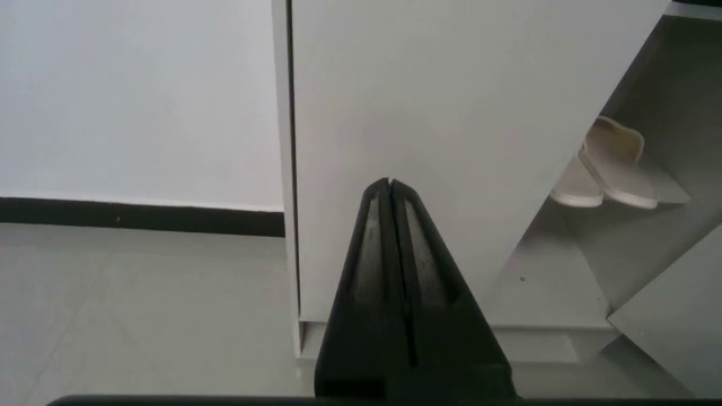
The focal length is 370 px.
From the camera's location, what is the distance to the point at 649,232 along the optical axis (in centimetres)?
54.3

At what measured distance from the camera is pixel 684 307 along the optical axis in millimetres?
482

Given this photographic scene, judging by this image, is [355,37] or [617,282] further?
[617,282]

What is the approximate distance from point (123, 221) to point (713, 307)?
3.312 feet

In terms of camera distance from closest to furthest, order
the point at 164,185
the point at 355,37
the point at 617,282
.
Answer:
the point at 355,37
the point at 617,282
the point at 164,185

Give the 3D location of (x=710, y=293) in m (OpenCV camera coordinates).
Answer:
(0.439, 0.109, 0.453)

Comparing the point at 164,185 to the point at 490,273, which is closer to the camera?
the point at 490,273

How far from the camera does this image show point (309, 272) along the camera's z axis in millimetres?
439

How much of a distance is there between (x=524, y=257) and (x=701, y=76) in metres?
0.358

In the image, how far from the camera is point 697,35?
19.37 inches

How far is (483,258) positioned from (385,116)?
23.9 cm

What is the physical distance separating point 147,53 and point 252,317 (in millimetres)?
478

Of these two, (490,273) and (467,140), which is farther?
(490,273)

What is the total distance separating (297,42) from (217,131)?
17.67 inches

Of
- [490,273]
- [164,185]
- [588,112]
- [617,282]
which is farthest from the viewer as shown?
[164,185]

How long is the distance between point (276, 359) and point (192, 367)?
0.466 feet

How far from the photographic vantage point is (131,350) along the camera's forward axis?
0.634 meters

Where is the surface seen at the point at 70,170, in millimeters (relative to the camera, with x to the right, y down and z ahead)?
(-555, -68, 703)

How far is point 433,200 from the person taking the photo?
1.194 feet

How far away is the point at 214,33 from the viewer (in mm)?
529

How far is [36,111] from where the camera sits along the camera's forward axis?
2.017 feet

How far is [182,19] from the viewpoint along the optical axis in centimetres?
51.6

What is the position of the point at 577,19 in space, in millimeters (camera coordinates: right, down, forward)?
(148, -127, 247)
